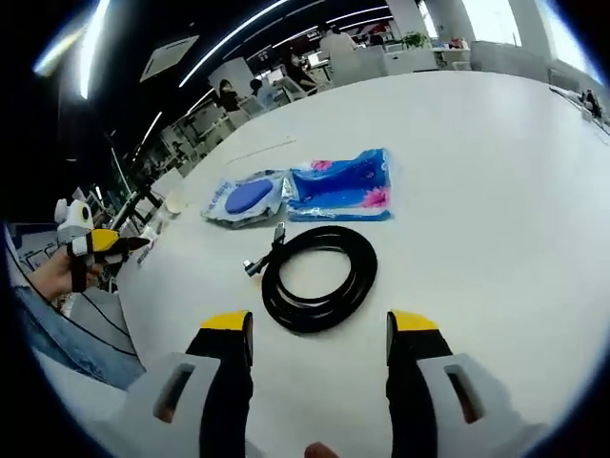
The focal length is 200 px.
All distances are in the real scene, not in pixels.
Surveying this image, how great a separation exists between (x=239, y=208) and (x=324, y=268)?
190 mm

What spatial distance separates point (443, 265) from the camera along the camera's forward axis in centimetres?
13.5

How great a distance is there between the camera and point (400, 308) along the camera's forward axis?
130 millimetres

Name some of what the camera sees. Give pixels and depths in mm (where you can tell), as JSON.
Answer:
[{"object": "blue tissue pack", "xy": [345, 186], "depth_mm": 236}, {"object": "coiled black cable", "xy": [320, 275]}, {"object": "white table", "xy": [496, 181]}]

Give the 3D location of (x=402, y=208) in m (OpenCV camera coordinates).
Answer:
(0.089, -0.015, 0.192)

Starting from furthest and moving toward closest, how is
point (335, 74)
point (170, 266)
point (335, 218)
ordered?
point (335, 74) → point (170, 266) → point (335, 218)

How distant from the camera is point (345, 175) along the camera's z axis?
22.9 cm

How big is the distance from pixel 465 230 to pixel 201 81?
20.200 ft

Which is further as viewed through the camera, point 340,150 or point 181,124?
point 181,124

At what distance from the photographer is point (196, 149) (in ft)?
13.67

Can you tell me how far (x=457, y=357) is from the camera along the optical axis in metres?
0.05

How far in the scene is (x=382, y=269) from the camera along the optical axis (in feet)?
0.52

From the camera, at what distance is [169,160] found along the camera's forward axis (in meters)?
4.09

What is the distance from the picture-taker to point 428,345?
0.06 metres

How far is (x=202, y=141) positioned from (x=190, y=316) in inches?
209.51

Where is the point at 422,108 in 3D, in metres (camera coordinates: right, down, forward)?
(0.231, -0.247, 0.336)

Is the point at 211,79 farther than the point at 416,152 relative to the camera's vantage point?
Yes

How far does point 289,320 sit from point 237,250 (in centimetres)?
14.1
